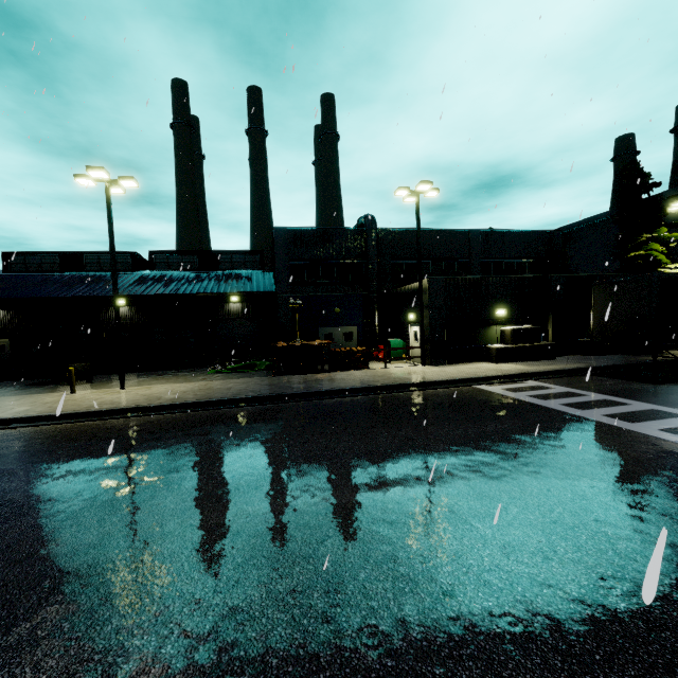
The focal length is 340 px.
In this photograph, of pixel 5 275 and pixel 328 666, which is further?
pixel 5 275

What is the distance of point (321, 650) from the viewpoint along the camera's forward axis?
296 cm

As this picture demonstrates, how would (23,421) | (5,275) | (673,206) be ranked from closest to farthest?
(23,421)
(673,206)
(5,275)

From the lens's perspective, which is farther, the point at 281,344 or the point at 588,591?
the point at 281,344

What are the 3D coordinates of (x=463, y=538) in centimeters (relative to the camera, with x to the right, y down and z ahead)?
(161, 259, 439)

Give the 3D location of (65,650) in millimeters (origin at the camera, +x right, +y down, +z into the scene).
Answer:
(-2490, 2836, 3082)

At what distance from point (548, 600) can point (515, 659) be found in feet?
2.78

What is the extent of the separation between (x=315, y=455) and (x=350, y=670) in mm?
4746

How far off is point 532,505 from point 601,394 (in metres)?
9.14

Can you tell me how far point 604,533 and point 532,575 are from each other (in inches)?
57.4

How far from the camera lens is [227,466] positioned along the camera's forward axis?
7.08 meters

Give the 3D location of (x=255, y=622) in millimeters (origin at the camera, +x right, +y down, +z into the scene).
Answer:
(-806, 2748, 3287)

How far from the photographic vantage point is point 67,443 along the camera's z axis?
9.17 m

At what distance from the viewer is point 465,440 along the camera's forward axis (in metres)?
7.96

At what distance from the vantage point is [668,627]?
303 cm

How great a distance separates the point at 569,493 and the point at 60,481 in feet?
30.5

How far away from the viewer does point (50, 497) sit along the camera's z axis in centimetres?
609

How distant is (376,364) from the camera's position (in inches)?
876

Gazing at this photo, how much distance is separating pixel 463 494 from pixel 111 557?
5079mm

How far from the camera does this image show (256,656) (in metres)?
2.95

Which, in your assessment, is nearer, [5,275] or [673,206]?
[673,206]

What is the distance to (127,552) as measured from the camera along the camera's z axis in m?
4.44

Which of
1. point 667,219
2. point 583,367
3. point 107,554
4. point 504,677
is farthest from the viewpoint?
point 667,219
